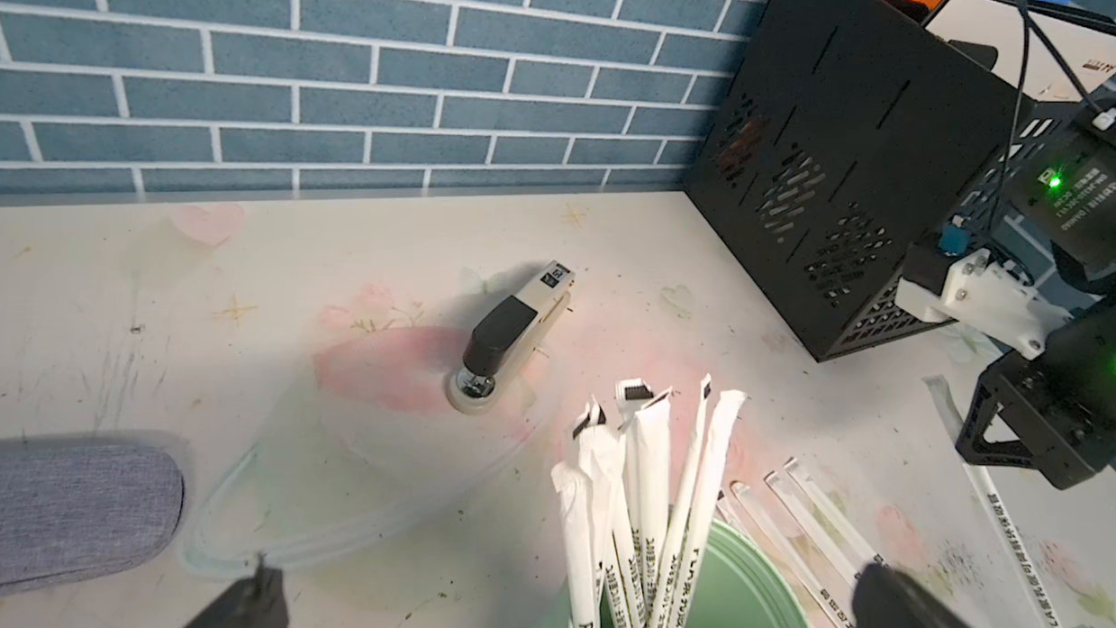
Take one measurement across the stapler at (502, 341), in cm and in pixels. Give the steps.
True size ≈ 13.5 cm
Edge pixels: (455, 408), (559, 263)
Size in pixels = √((559 − 455)² + (408 − 263)²) = 178 px
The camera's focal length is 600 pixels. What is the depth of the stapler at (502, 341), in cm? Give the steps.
Depth = focal length × true size / size in pixels = 600 × 13.5 / 178 = 45.5 cm
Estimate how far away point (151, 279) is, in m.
0.436
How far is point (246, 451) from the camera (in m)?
0.374
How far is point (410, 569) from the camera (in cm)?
35.6
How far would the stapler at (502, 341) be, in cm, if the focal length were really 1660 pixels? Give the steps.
Depth = focal length × true size / size in pixels = 1660 × 13.5 / 178 = 125.9 cm
